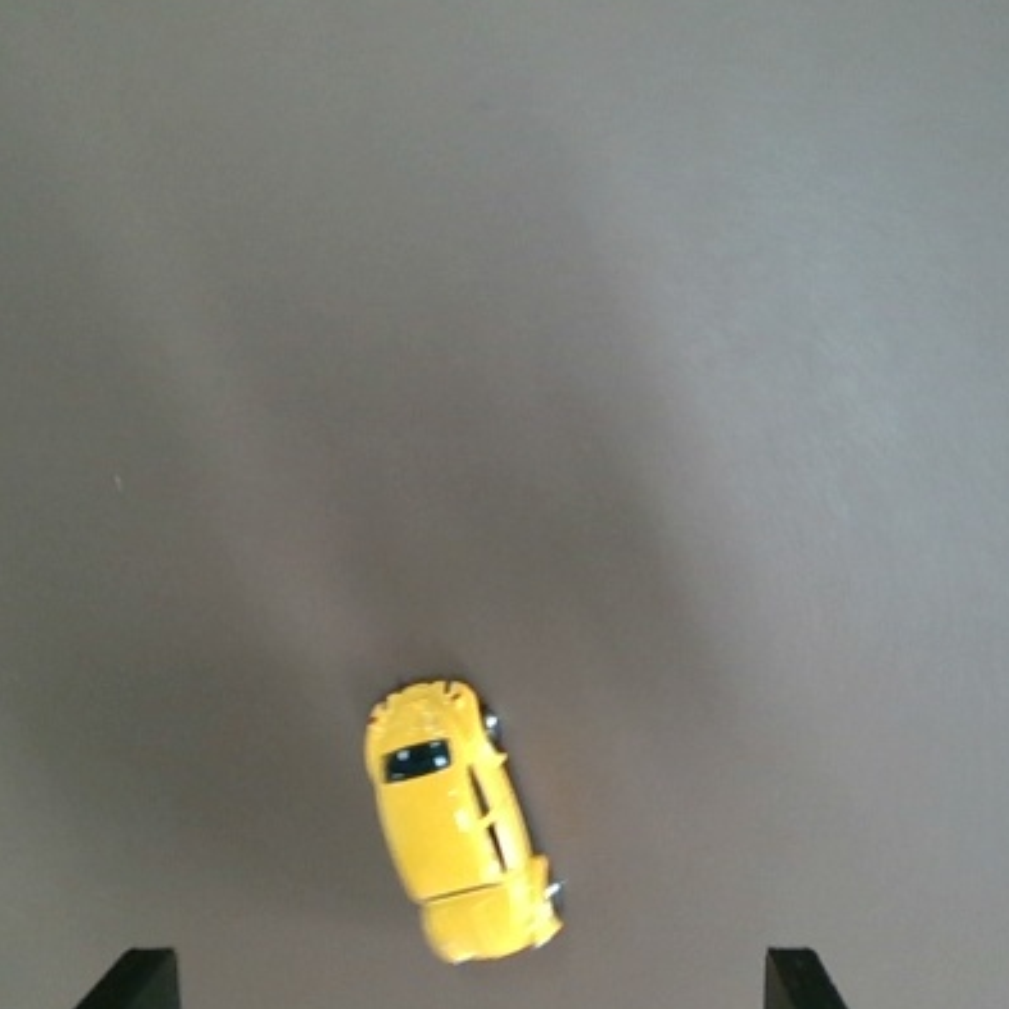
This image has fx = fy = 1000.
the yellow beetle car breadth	1.8 inches
